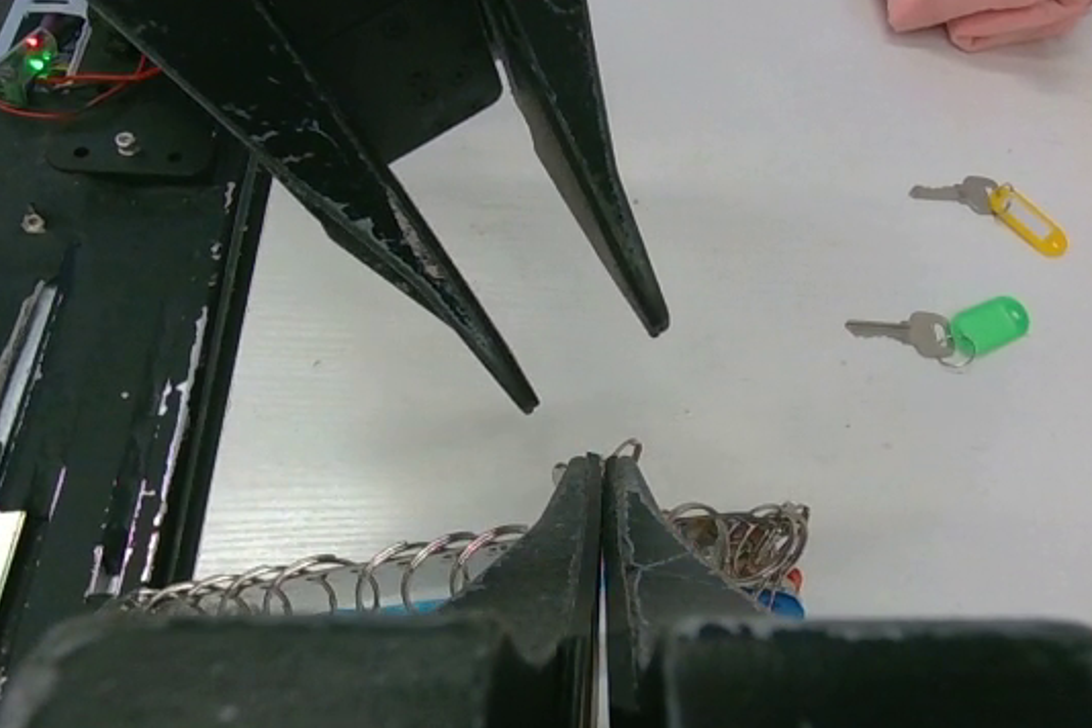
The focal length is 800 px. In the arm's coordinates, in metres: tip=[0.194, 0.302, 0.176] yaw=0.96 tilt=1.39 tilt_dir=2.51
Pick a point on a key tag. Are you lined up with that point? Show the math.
Key tag: pixel (1017, 213)
Spot straight below the gripper: (540, 640)
Error right in the picture ≈ 0.245 m
Error up in the picture ≈ 0.226 m
Picture right, in the arm's axes = (cos(yaw), sin(yaw)) = (cos(0.96), sin(0.96)) = (0.574, 0.819)
Picture up, in the arm's axes = (-sin(yaw), cos(yaw)) = (-0.819, 0.574)
Move = error right × picture right + error up × picture up = 0.245 × (0.574, 0.819) + 0.226 × (-0.819, 0.574) = (-0.044, 0.330) m
Target = tip + move = (0.194, 0.302) + (-0.044, 0.330) = (0.150, 0.632) m
Distance to move = √((-0.044)² + 0.330²) = 0.333 m
Lined up (within 0.02 m)? 0.333 ≥ 0.02, so no
